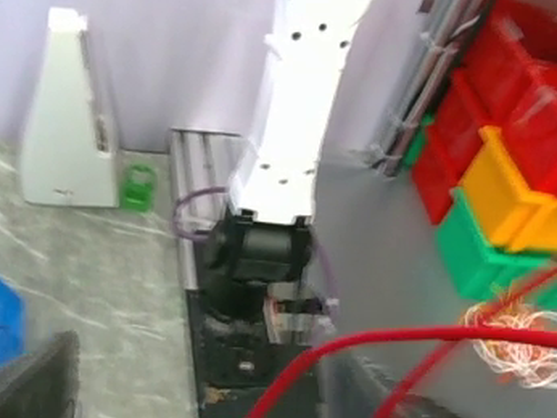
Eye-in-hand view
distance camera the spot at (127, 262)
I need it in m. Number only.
0.654
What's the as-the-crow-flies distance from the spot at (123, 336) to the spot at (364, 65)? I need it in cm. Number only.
47.1
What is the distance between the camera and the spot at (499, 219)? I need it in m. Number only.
0.697
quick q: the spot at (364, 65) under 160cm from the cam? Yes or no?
yes
